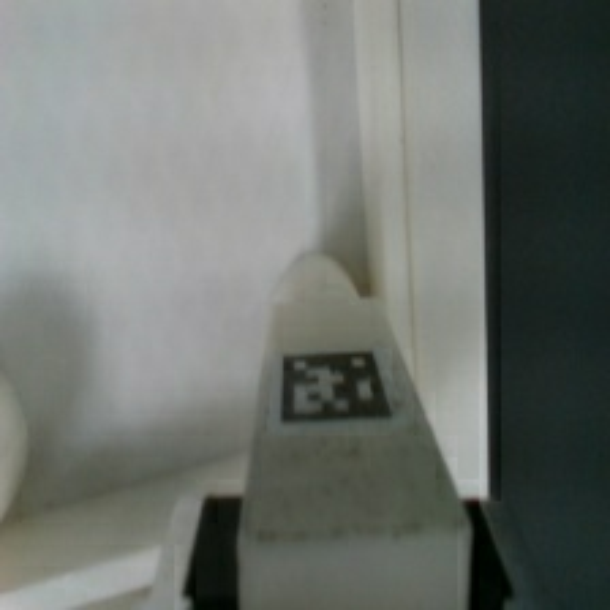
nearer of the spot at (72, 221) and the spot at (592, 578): The spot at (72, 221)
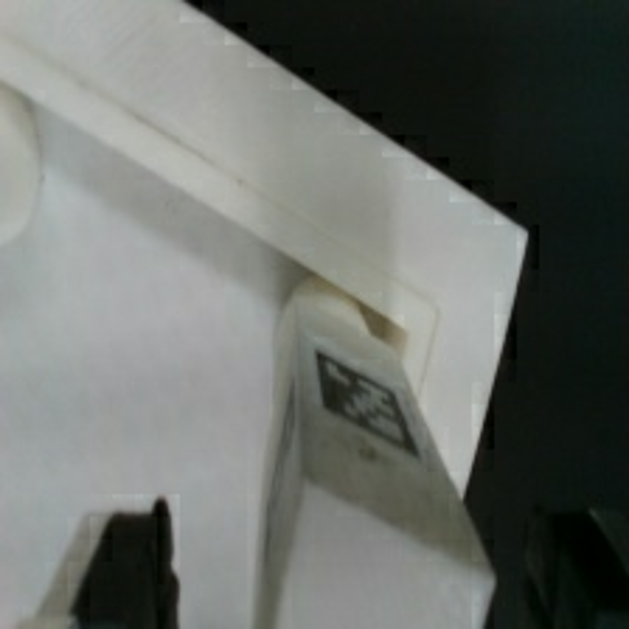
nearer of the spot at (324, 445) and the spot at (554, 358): The spot at (324, 445)
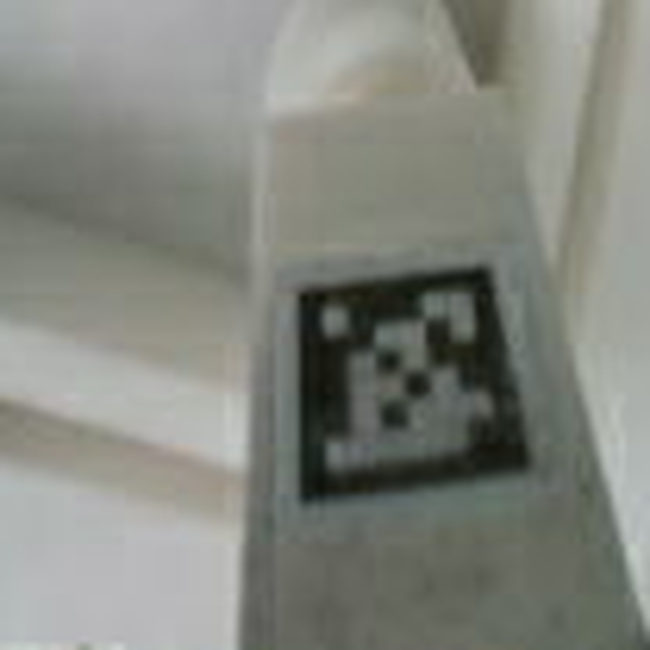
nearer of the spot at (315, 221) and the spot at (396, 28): The spot at (315, 221)
